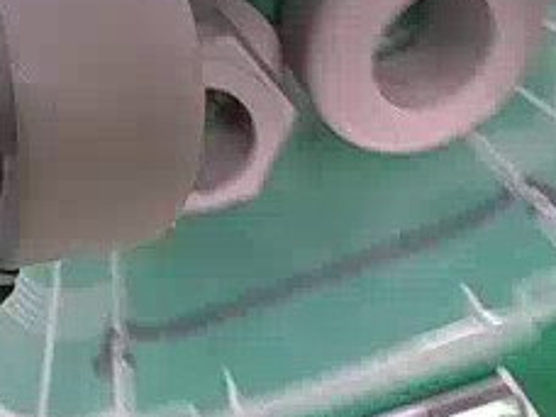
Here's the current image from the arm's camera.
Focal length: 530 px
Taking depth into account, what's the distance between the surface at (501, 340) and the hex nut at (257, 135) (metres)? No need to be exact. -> about 0.12 metres
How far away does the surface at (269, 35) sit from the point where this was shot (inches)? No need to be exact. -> about 9 inches
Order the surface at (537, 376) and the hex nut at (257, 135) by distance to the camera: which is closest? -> the hex nut at (257, 135)
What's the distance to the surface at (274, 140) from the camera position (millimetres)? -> about 221 millimetres
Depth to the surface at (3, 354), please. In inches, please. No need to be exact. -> about 7 inches
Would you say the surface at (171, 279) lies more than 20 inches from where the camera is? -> no
